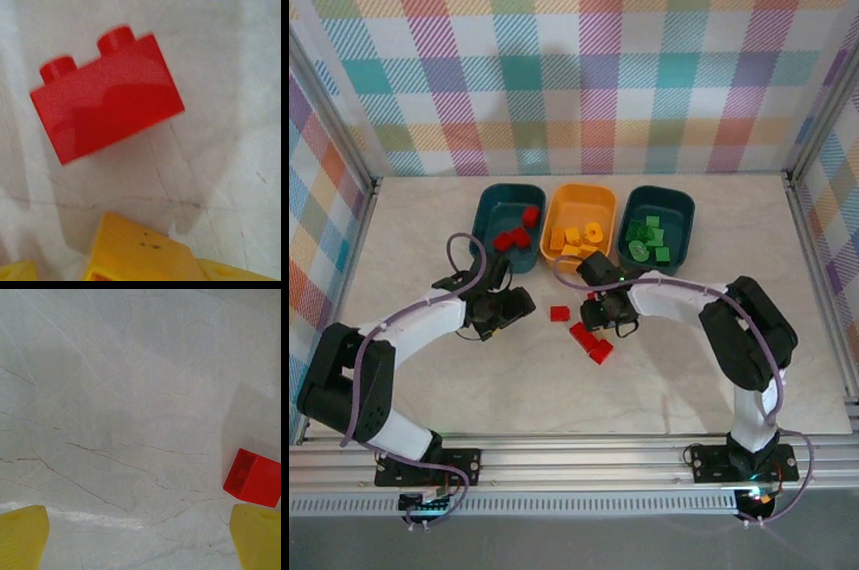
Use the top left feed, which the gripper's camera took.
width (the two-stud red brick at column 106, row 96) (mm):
19
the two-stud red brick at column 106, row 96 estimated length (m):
0.031
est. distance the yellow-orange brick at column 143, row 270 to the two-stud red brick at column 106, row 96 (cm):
4.3
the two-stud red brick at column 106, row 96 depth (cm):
6.3
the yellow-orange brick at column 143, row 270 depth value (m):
0.068
